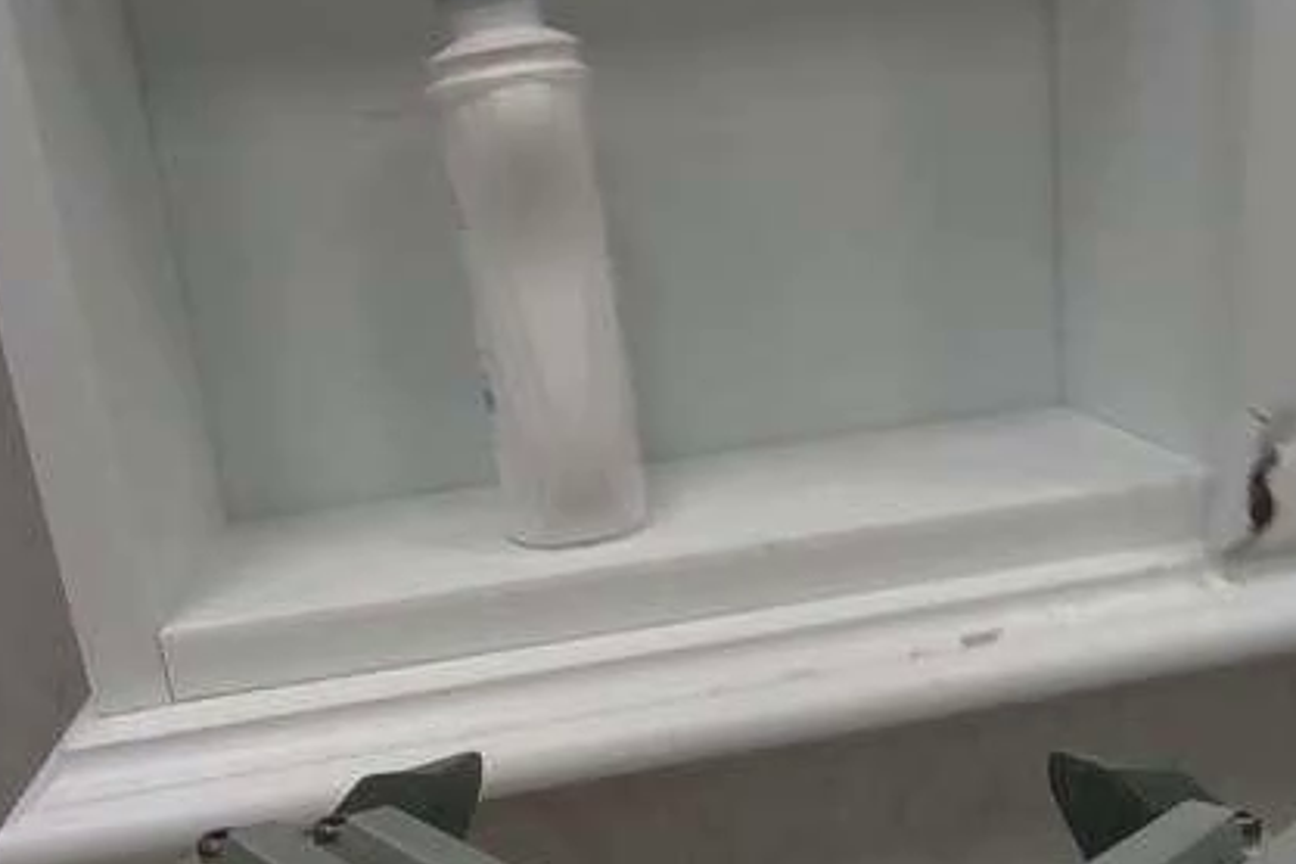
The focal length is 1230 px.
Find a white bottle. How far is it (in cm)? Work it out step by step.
Position in the image: (536, 247)
Opposite edges: (462, 241), (603, 220)
Span in pixels = √((603 − 462)² + (241 − 220)²) = 143 px
True span ≈ 3.3 cm
Depth = focal length × true span ÷ span in pixels = 1230 × 3.3 ÷ 143 = 28.4 cm
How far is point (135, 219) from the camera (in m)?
0.303
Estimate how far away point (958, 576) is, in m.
0.309
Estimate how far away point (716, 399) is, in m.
0.382
